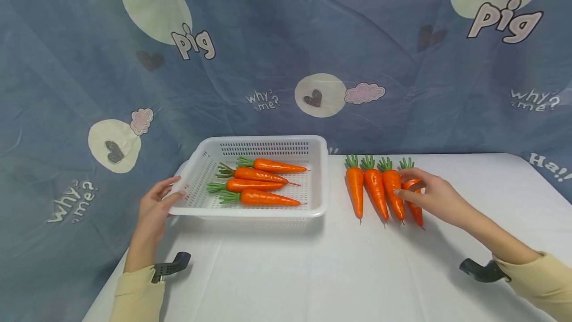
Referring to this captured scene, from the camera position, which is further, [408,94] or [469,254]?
[408,94]

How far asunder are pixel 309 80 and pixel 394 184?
338mm

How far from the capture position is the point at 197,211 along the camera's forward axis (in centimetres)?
47.7

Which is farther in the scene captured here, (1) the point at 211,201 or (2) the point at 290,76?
(1) the point at 211,201

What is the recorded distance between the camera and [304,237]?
48.0cm

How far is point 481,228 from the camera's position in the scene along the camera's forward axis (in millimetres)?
323

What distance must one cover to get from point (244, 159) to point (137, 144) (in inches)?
10.18

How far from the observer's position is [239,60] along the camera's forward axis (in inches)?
19.16

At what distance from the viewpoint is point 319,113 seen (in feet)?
1.854

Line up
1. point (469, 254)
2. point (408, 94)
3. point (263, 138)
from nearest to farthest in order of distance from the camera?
1. point (469, 254)
2. point (408, 94)
3. point (263, 138)

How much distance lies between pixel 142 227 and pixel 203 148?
254 mm

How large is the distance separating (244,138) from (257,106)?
11.0 centimetres

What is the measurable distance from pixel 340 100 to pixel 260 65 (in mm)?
207

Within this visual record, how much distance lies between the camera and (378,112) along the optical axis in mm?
554

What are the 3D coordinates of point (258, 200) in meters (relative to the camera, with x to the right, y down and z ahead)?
(-0.084, 0.107, 0.520)

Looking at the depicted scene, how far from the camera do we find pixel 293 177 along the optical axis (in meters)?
0.607

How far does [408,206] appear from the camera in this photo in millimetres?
497

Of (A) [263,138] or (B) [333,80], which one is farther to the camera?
(A) [263,138]

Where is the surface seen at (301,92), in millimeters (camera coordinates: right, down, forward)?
(21, -185, 525)

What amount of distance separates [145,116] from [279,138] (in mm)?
342

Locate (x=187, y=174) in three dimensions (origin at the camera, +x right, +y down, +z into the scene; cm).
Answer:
(-25.2, 3.7, 51.5)

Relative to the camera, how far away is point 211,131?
665 mm

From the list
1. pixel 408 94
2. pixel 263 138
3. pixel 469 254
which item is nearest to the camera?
pixel 469 254
